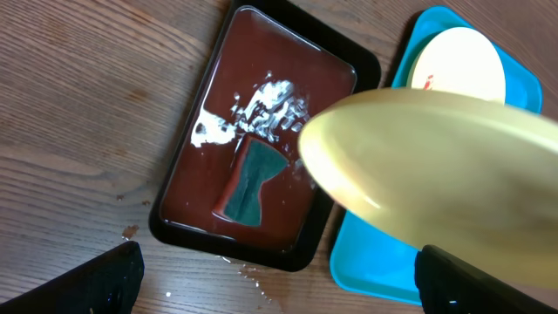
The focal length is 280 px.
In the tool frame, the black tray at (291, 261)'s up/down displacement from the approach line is 19.5 cm down.
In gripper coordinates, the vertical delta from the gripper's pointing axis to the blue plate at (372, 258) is 24.2 cm down.
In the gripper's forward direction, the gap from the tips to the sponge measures 22.4 cm.
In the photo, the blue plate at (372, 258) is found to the right of the gripper.
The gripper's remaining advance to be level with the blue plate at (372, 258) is 23.5 cm.
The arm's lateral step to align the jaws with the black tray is 1.4 cm to the right.
